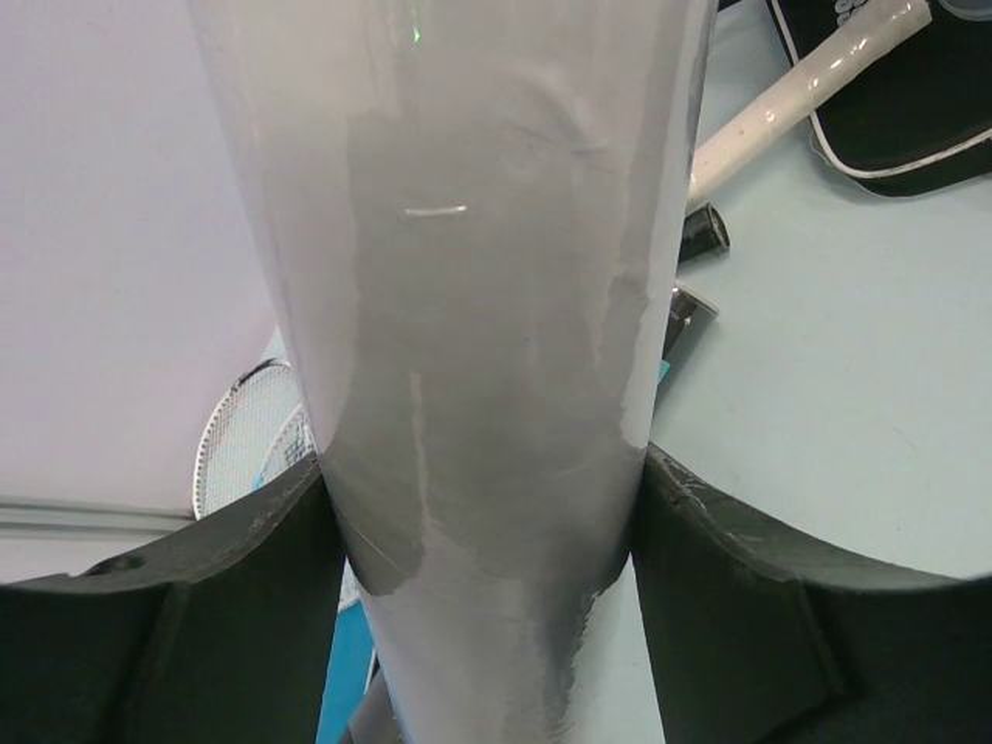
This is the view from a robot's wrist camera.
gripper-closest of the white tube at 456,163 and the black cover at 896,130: white tube
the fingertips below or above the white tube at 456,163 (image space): below
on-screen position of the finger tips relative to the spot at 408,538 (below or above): above
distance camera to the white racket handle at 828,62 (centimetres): 31.8
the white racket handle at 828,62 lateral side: right
